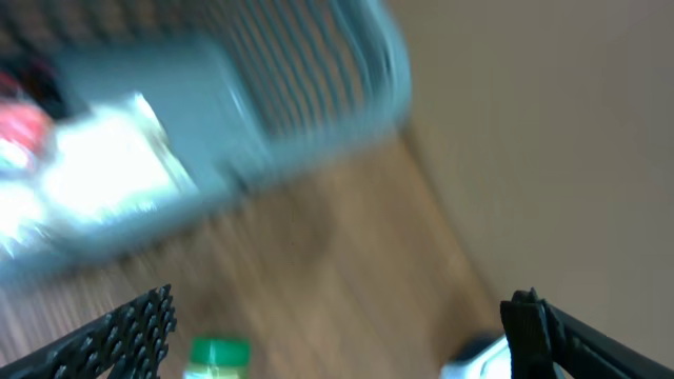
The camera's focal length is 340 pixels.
> If a rail moved the gripper sideways until it reached the green-lidded jar, would it carry the gripper right or left in the camera image?
Options: right | left
left
> For the green-lidded jar to be deleted by the crop, which half of the frame should be trimmed off, right or left?
Options: right | left
left
